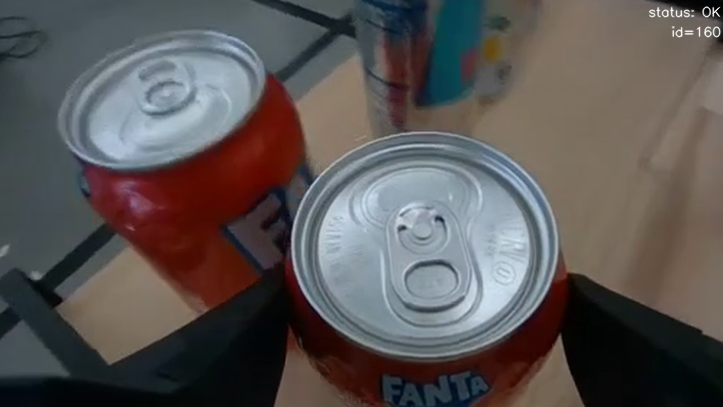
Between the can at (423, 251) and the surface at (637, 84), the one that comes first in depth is the can at (423, 251).
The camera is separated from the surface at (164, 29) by 215 cm.
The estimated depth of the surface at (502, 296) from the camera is 9 cm.
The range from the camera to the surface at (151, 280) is 24 cm.
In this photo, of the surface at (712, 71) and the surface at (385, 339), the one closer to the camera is the surface at (385, 339).
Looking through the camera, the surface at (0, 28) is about 228 cm away.
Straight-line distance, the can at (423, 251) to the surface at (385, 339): 2 cm.
